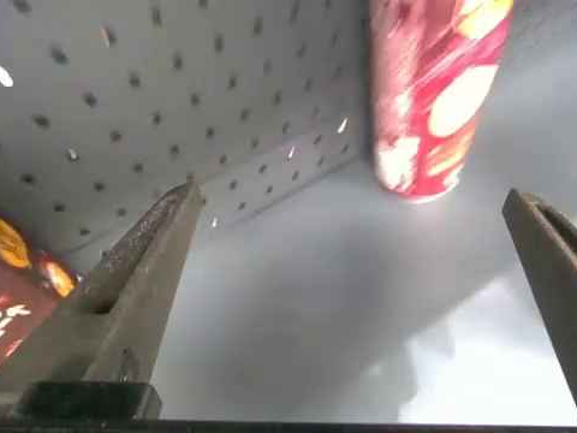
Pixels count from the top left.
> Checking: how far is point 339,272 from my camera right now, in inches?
11
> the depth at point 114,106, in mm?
219
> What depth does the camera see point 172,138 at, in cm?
25
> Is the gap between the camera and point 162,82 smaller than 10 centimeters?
no
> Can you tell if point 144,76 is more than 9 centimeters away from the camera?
yes
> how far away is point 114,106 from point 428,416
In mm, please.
242
